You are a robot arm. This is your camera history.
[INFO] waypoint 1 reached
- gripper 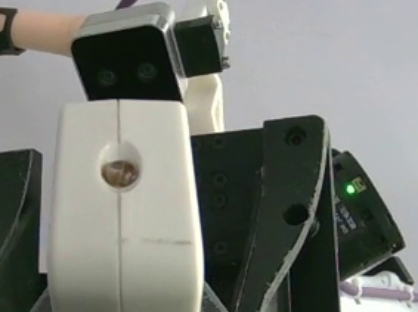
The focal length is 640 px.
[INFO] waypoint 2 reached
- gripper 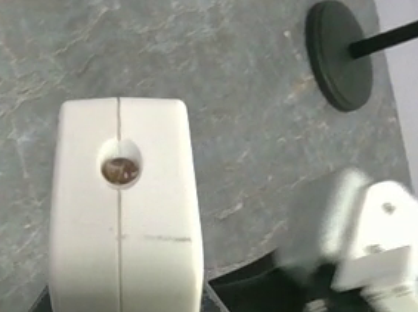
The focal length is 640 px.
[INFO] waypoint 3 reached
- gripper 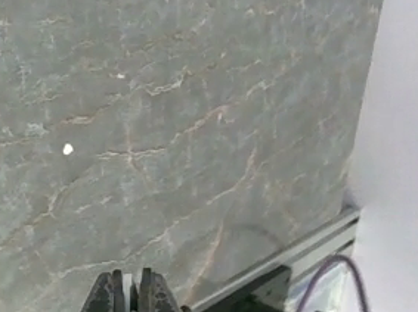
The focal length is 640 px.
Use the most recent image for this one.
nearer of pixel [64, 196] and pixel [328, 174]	pixel [64, 196]
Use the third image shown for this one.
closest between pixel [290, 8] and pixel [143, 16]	pixel [143, 16]
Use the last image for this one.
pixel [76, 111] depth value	34.5 centimetres
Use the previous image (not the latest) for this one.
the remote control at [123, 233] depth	8.2 centimetres
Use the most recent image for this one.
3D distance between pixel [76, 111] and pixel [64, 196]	4.9 centimetres
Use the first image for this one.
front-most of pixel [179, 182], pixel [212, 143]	pixel [179, 182]
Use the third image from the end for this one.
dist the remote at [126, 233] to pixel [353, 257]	23.9 centimetres
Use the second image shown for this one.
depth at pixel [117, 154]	9.1 centimetres
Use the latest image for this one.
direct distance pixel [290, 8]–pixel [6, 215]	31.2 centimetres
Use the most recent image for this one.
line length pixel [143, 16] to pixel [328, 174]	38.7 centimetres
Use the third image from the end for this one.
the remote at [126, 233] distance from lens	8.1 centimetres
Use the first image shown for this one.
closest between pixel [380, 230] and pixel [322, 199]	pixel [322, 199]
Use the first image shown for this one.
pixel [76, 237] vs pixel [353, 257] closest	pixel [76, 237]
